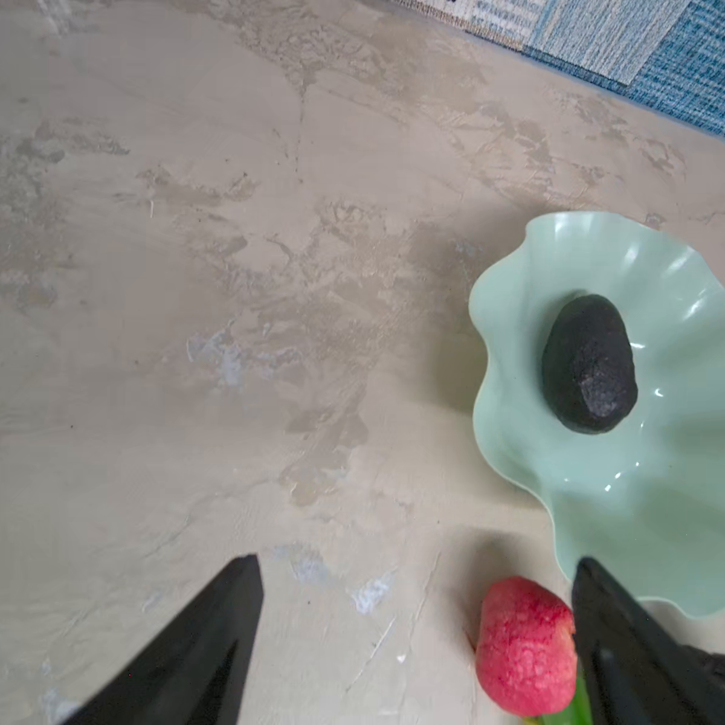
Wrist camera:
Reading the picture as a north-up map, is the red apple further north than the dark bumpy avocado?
no

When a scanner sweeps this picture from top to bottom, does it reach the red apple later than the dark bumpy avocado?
yes

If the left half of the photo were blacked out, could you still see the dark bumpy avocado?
yes

